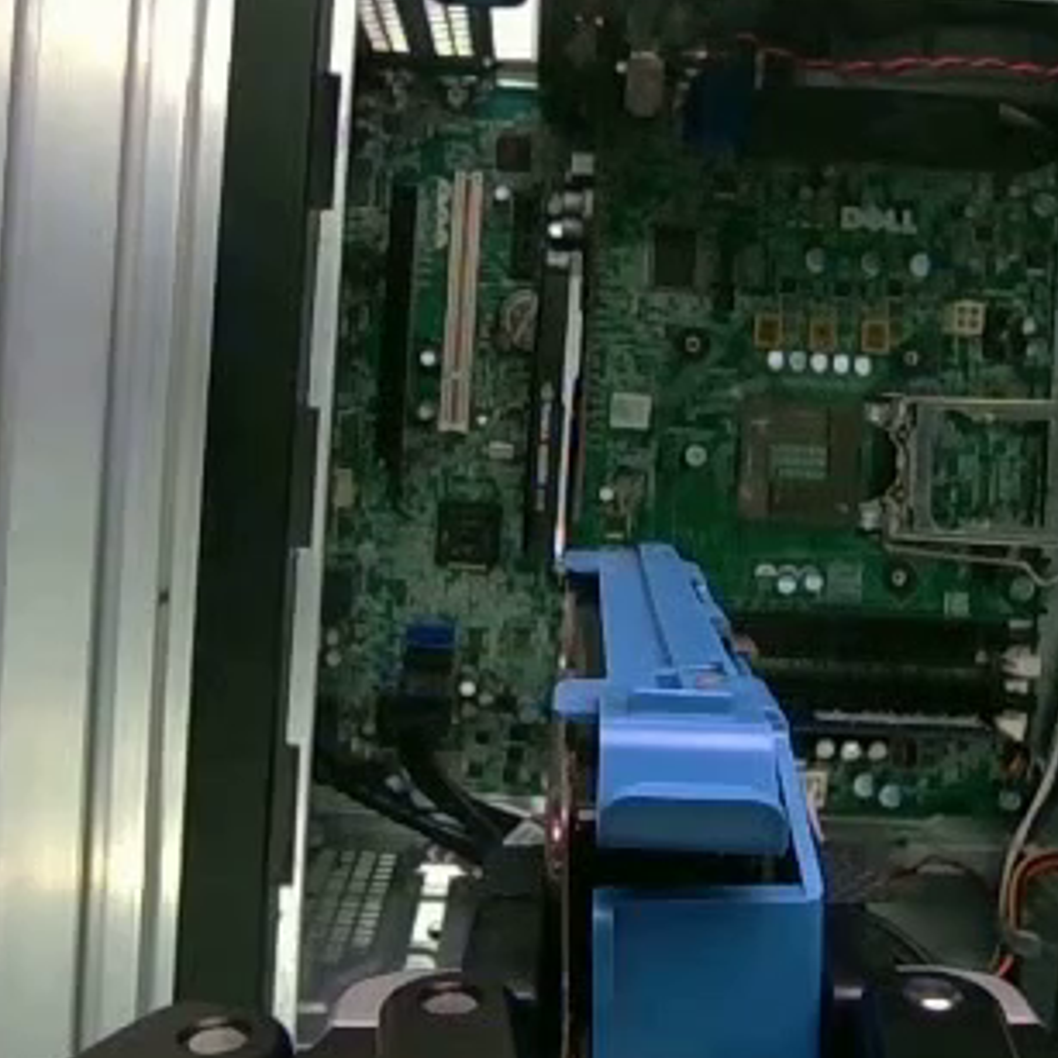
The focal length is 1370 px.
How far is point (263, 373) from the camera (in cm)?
30.2
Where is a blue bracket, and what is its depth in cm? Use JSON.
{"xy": [711, 949], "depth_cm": 12.4}
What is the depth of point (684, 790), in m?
0.125
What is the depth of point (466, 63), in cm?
45.6
